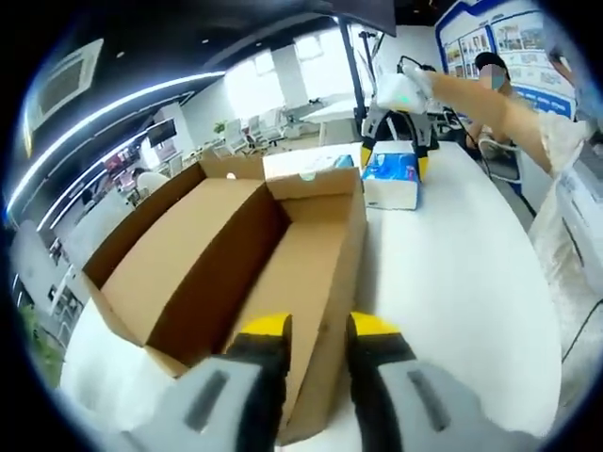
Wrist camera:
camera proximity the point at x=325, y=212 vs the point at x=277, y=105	The point at x=325, y=212.
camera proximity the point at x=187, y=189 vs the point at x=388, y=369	The point at x=388, y=369.
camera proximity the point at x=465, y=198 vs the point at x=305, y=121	The point at x=465, y=198.
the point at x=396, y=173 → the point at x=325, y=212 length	0.13 meters.
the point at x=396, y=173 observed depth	0.30 meters.
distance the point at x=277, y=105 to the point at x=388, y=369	4.99 meters.
